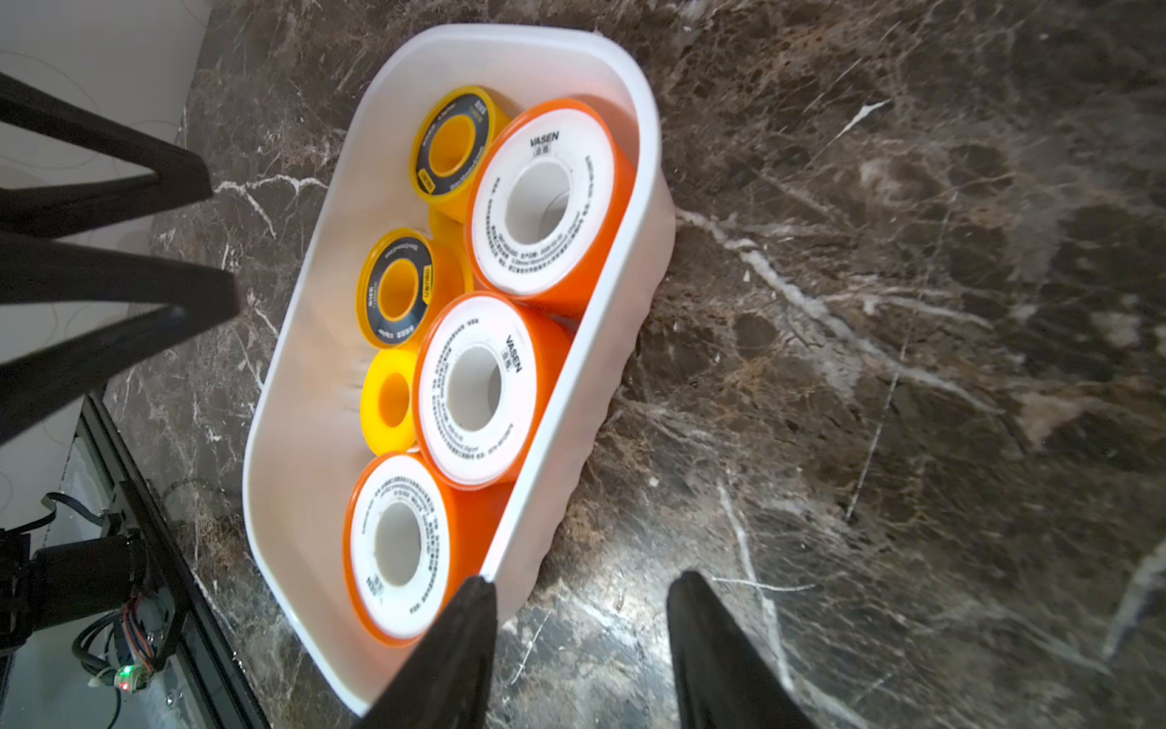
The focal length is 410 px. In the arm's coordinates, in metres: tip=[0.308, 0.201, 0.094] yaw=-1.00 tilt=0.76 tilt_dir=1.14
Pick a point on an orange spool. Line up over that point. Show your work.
Orange spool: pixel (419, 527)
Spot straight below the gripper: (676, 524)
Gap right in the image ~ -0.099 m
Gap up in the image ~ -0.003 m
Image right, in the arm's axes = (cos(yaw), sin(yaw)) = (cos(-1.00), sin(-1.00)) = (0.540, -0.841)
Image up, in the arm's axes = (-sin(yaw), cos(yaw)) = (0.841, 0.540)
Move = gap right * image right + gap up * image up = -0.099 * (0.540, -0.841) + (-0.003) * (0.841, 0.540) = (-0.056, 0.082) m
Target = tip + move = (0.308, 0.201) + (-0.056, 0.082) = (0.252, 0.283) m
Length of the move = sqrt((-0.056)**2 + 0.082**2) = 0.099 m
Lined up before moving (within 0.02 m)? 0.099 >= 0.02, so no
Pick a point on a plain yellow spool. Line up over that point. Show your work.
Plain yellow spool: pixel (386, 396)
Spot straight below the gripper: (676, 524)
Gap right in the image ~ -0.155 m
Gap up in the image ~ 0.053 m
Image right, in the arm's axes = (cos(yaw), sin(yaw)) = (cos(-1.00), sin(-1.00)) = (0.540, -0.841)
Image up, in the arm's axes = (-sin(yaw), cos(yaw)) = (0.841, 0.540)
Move = gap right * image right + gap up * image up = -0.155 * (0.540, -0.841) + 0.053 * (0.841, 0.540) = (-0.039, 0.159) m
Target = tip + move = (0.308, 0.201) + (-0.039, 0.159) = (0.269, 0.360) m
Length of the move = sqrt((-0.039)**2 + 0.159**2) = 0.164 m
Lined up before moving (within 0.02 m)? 0.164 >= 0.02, so no
